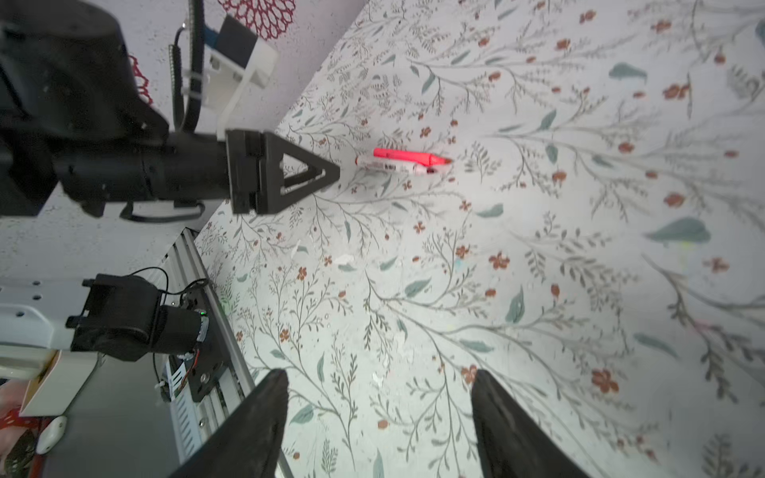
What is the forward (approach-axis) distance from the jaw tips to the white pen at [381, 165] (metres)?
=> 0.304m
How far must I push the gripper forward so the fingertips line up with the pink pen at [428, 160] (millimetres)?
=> 266mm
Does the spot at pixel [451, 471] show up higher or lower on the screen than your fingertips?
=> Lower
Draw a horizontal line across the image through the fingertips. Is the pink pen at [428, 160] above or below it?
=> Above
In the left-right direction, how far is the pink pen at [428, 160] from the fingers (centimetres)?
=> Right: 6.3cm
